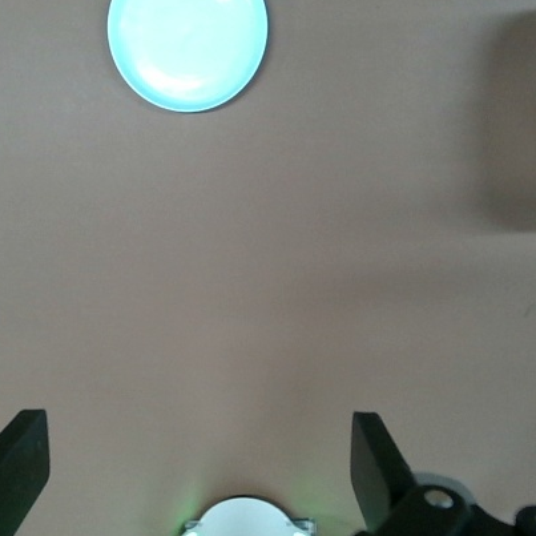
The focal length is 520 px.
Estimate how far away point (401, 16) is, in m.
0.592
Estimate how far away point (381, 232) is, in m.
0.646
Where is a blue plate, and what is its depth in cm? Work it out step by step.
Pixel: (188, 27)
Edges: (108, 26), (266, 26)
Apparent size = 266 − 108 = 158 px
True size ≈ 18.4 cm
Depth = focal length × true size / apparent size = 520 × 18.4 / 158 = 60.6 cm
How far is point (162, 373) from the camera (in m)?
0.703
